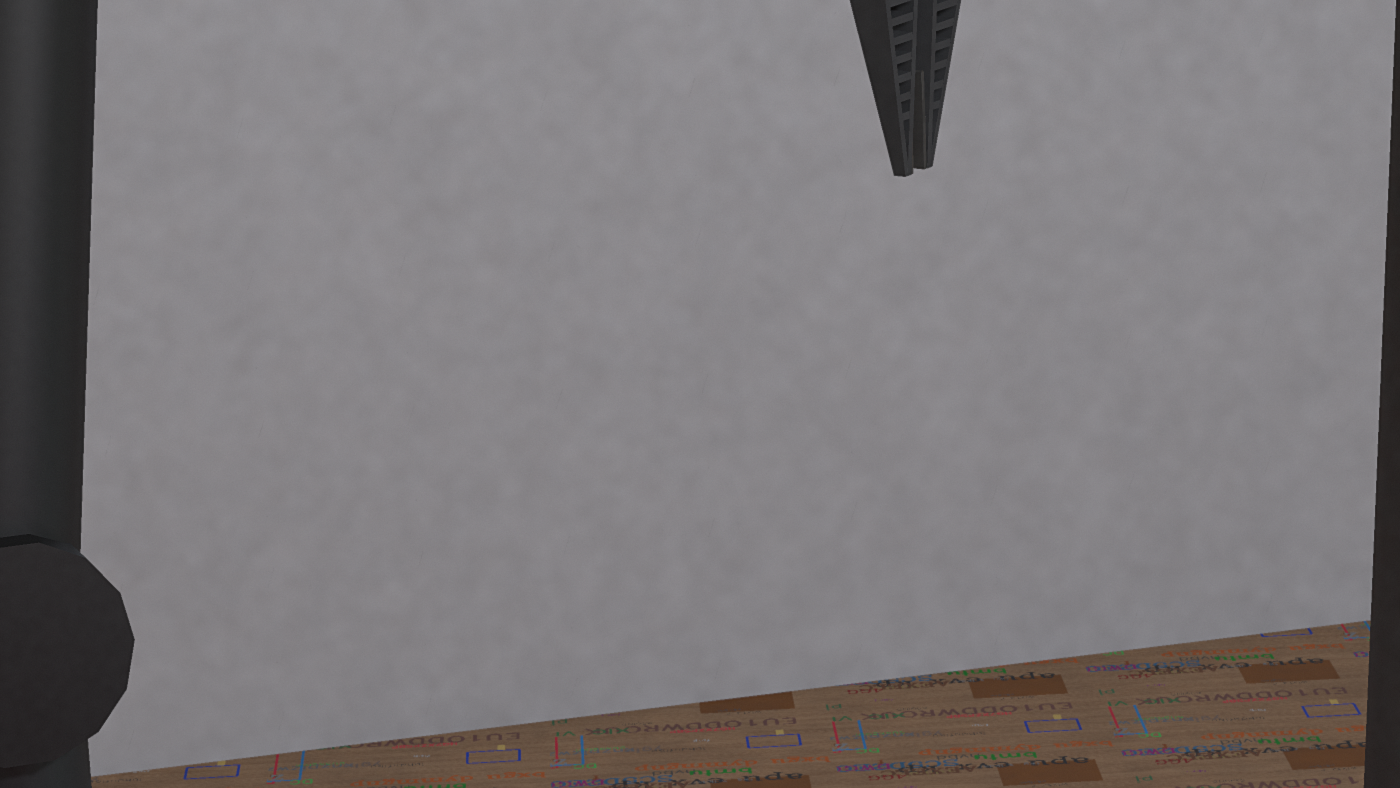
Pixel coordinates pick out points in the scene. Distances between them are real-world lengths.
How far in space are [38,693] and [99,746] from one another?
2.89 m

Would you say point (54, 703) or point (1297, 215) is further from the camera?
point (1297, 215)

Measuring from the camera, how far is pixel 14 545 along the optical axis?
1.54 m

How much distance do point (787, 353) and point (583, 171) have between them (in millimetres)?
282

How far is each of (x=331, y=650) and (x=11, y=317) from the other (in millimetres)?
2929

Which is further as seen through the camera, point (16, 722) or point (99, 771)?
point (99, 771)

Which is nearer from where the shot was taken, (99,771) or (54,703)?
(54,703)

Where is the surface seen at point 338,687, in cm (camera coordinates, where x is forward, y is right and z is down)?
(445.8, -35.5, 28.8)

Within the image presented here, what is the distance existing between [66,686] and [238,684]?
9.486ft

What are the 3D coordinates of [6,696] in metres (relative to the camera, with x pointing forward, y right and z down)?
(1.547, -0.236, 0.103)

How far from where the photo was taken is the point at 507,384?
4.43m

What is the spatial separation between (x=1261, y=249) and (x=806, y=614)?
1.944ft

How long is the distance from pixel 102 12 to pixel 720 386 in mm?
718

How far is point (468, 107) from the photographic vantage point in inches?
171.78

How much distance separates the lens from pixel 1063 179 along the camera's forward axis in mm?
4536

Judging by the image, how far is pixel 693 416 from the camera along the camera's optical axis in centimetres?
449.1

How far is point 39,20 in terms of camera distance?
151.7 centimetres

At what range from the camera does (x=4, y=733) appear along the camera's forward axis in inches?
61.01

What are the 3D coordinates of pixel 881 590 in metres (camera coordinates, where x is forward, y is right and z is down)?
(4.583, 0.183, 0.198)

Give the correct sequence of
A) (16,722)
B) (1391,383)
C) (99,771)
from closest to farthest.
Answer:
(1391,383)
(16,722)
(99,771)

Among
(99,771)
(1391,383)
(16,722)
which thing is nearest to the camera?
(1391,383)

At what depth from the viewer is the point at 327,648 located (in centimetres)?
444.6

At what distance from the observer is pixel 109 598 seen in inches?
61.18
